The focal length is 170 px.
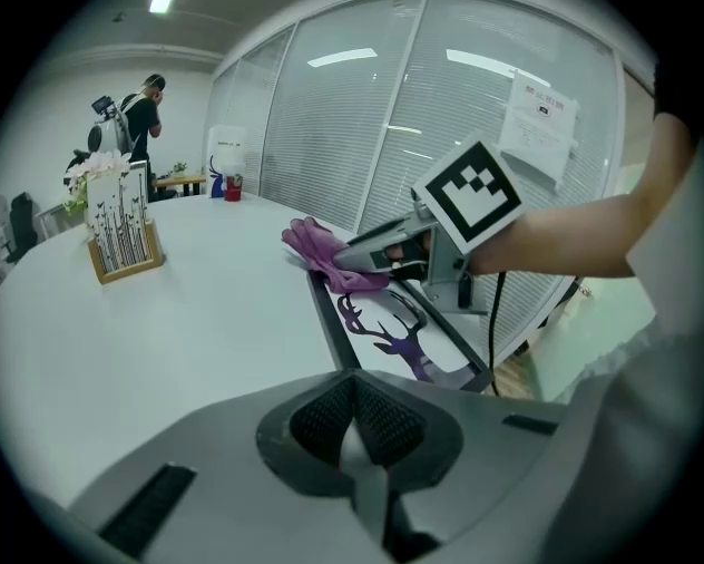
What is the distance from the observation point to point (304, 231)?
208 millimetres

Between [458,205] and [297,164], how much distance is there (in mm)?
1337

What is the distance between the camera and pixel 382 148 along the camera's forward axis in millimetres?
742

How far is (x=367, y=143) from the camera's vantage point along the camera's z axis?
767 mm

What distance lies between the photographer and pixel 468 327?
0.223 meters

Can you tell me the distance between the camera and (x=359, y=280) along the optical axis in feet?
0.642

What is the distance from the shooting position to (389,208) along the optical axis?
33.70 inches

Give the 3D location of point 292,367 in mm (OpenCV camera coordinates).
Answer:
(-46, 66, 117)

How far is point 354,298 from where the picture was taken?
201 mm

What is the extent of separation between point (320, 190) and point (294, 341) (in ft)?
3.719

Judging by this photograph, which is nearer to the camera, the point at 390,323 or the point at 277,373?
the point at 277,373

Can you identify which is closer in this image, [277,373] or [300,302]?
[277,373]

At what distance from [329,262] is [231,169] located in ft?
1.876

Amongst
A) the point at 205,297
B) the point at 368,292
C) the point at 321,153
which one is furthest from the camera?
the point at 321,153

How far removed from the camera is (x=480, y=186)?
0.092 metres

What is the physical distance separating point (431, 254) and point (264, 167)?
173.8 centimetres

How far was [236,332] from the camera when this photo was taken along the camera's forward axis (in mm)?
127

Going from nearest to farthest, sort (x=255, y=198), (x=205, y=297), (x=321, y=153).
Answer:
(x=205, y=297), (x=255, y=198), (x=321, y=153)

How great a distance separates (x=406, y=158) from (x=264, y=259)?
85.0 centimetres

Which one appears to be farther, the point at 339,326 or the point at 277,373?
the point at 339,326

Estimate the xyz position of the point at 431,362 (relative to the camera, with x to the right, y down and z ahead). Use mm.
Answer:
(77, 78, 145)

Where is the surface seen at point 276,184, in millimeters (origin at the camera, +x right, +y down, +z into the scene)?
(-634, -827, 1240)

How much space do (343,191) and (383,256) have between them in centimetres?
94.9
